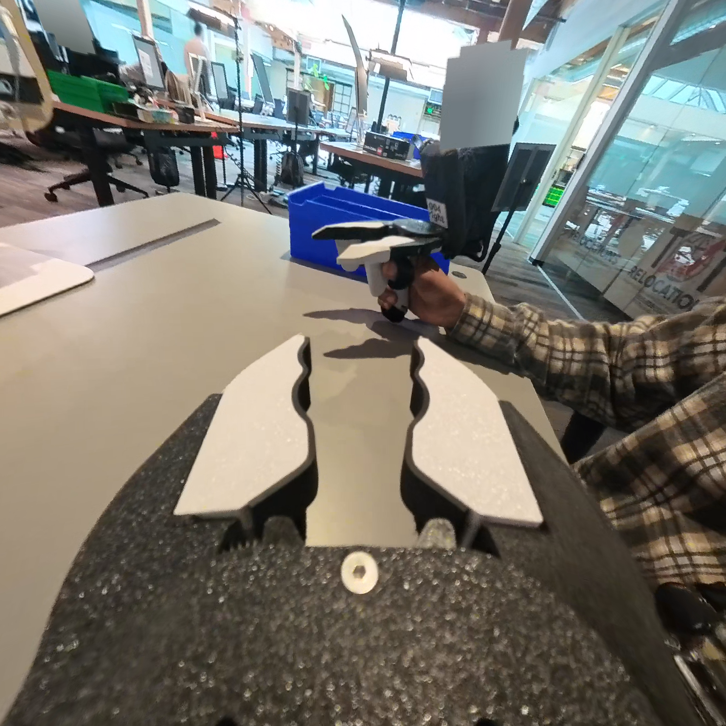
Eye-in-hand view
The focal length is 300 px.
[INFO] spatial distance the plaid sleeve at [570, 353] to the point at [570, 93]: 6.10 m
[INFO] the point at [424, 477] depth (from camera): 0.07 m
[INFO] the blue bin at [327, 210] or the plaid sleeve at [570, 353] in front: the plaid sleeve
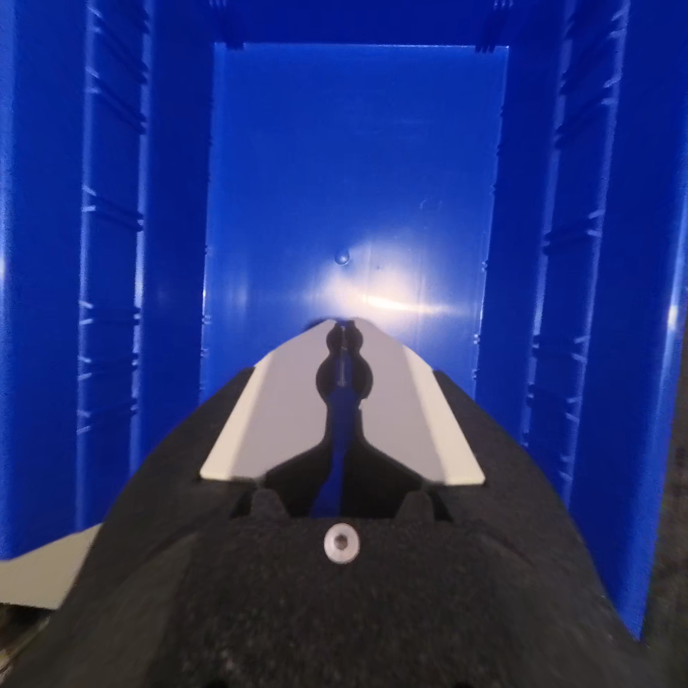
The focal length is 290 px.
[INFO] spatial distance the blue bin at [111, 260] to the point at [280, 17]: 0.17 m
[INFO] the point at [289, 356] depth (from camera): 0.10 m
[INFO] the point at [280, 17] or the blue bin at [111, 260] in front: the blue bin at [111, 260]
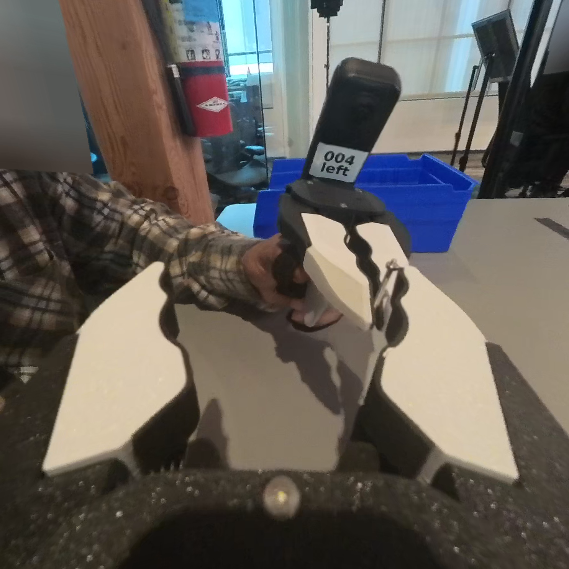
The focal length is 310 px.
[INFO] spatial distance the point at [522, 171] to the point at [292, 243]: 2.42 m
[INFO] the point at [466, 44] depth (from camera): 4.07 m
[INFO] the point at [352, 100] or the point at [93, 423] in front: the point at [93, 423]
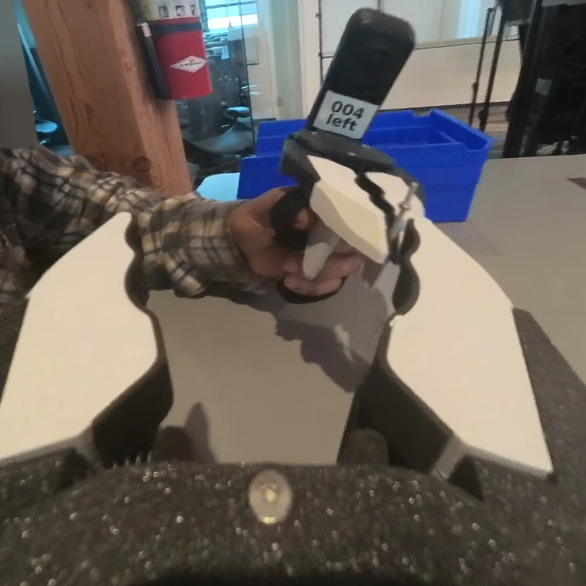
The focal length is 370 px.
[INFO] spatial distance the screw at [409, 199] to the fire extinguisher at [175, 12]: 0.66 m
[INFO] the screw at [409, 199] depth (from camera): 0.16 m
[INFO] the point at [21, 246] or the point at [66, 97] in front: the point at [21, 246]
